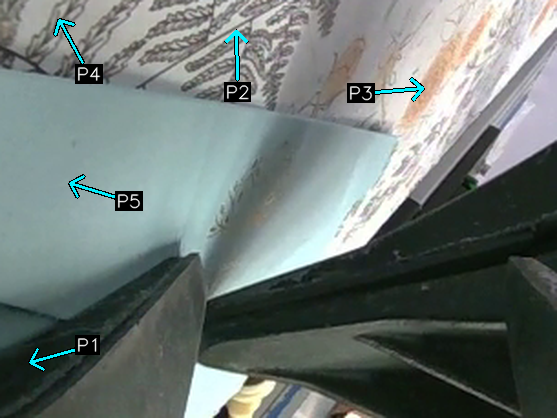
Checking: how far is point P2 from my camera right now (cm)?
Around 11.9 cm
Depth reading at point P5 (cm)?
Around 9.9 cm
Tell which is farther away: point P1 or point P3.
Point P3
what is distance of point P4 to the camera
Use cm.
Around 8.2 cm
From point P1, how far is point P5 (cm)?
Around 2.2 cm
